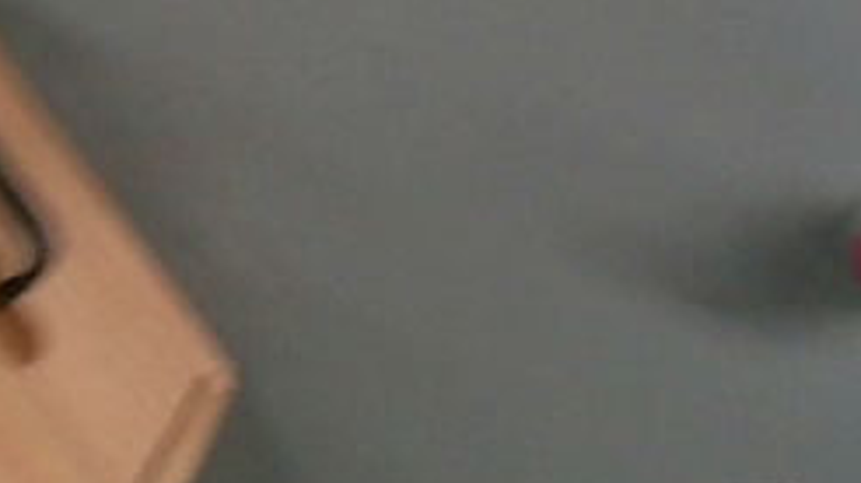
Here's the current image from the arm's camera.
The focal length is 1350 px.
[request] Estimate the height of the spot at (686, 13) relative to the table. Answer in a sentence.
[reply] Its height is 0.000 metres.
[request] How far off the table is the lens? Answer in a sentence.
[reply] It's 0.558 metres up.
